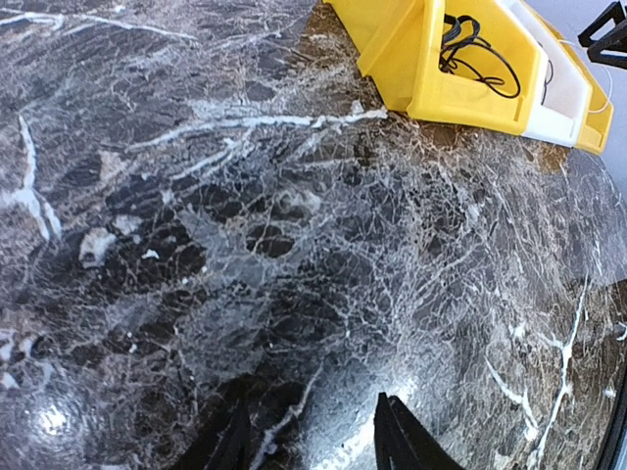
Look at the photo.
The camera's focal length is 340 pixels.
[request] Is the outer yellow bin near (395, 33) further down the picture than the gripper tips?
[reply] no
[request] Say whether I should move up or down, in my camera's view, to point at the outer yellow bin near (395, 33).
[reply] up
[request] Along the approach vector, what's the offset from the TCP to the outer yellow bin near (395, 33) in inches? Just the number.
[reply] 5.2
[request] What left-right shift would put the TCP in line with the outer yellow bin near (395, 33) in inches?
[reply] right 1.9
